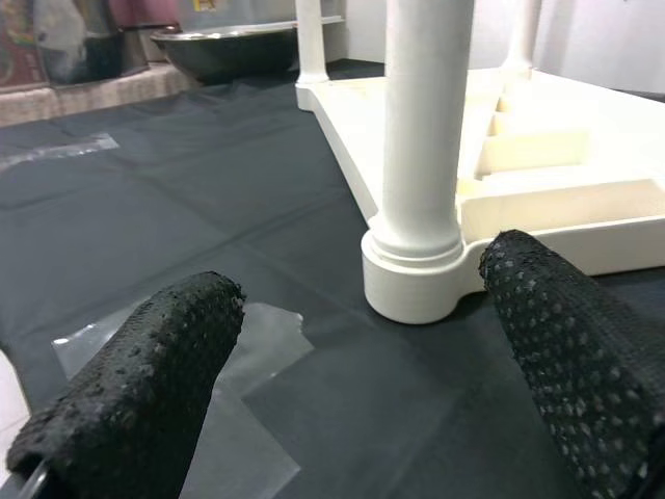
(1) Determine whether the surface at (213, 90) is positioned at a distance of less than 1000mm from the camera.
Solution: yes
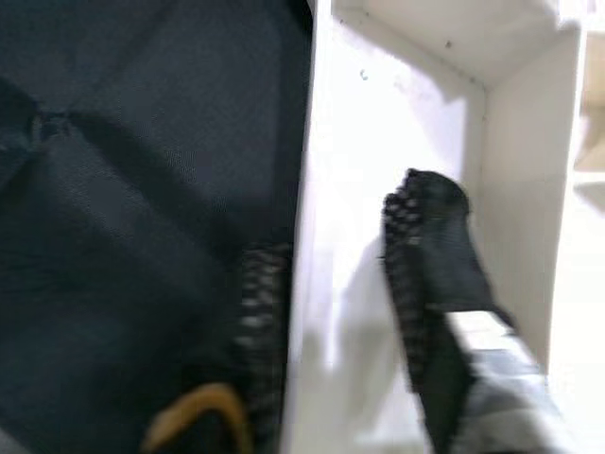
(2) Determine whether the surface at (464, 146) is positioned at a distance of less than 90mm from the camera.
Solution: no
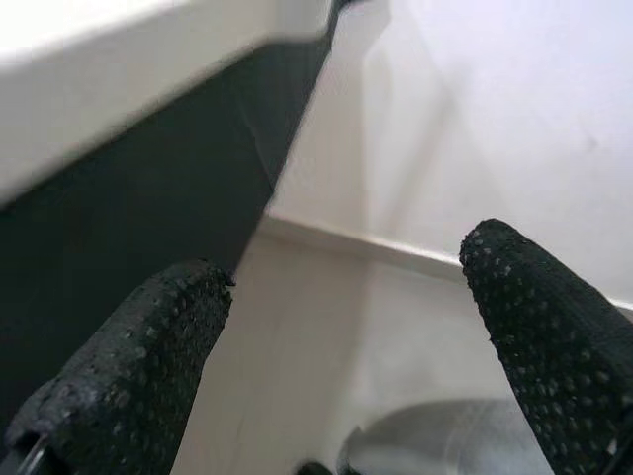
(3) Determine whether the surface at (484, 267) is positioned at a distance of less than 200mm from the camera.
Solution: yes
